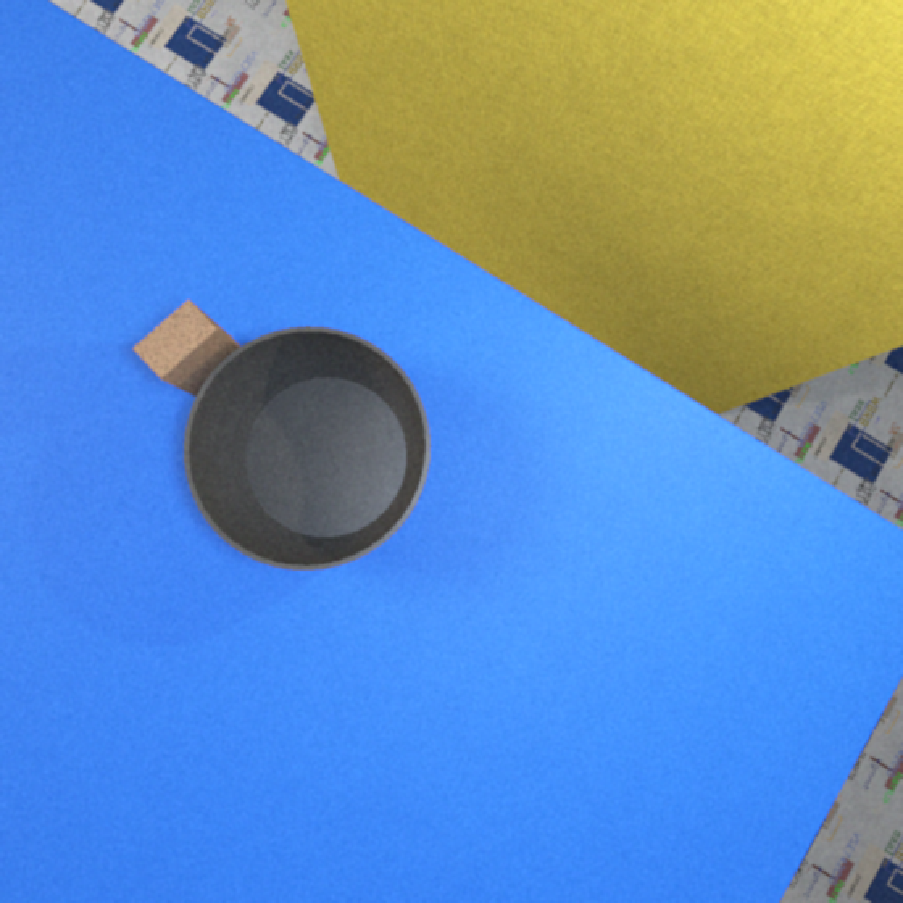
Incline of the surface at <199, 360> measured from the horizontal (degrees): 90
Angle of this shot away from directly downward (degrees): 6
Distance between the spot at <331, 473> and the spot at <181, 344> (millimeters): 151
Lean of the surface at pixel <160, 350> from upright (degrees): 90
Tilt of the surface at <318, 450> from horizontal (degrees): 0
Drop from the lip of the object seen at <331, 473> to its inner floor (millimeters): 76
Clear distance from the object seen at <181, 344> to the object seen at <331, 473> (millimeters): 13
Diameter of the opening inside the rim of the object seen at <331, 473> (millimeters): 164
